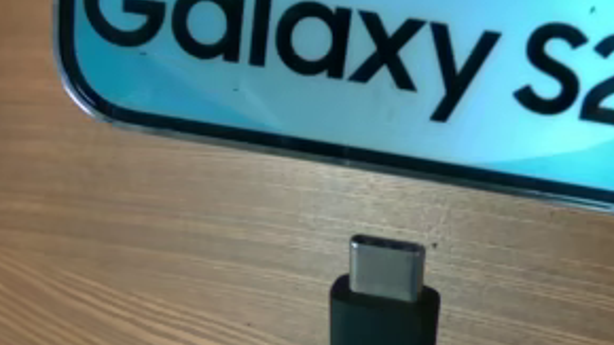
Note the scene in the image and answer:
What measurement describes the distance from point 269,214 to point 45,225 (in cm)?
20.3

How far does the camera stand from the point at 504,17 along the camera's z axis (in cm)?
7.2

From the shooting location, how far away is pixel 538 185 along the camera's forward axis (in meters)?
0.074

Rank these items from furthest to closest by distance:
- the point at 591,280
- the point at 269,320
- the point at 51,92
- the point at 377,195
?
the point at 51,92
the point at 269,320
the point at 377,195
the point at 591,280

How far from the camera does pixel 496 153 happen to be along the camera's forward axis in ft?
0.245

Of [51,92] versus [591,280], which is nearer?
[591,280]

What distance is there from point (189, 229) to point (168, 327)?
0.063 m

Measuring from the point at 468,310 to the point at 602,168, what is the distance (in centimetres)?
27.1

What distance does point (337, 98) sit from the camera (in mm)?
78

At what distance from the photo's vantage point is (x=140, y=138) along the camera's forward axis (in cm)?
48.2

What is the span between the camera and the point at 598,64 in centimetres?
7.0

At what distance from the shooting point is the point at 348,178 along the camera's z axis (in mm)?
383

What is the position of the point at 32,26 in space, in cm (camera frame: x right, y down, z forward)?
(-21.1, -11.2, 57.0)

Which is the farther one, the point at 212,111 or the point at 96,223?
the point at 96,223

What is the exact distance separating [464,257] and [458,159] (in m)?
0.272

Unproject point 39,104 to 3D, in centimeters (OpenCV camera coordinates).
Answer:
(-20.1, -5.0, 55.0)

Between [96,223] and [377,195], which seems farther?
[96,223]

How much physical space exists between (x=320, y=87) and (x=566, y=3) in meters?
0.027

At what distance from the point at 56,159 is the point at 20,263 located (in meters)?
0.083

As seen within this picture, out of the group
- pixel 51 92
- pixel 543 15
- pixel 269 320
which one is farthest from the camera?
pixel 51 92

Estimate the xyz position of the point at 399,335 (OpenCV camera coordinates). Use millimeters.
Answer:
(11, 19, 80)

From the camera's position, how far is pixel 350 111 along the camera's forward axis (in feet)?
0.254

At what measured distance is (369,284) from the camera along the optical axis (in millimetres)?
82
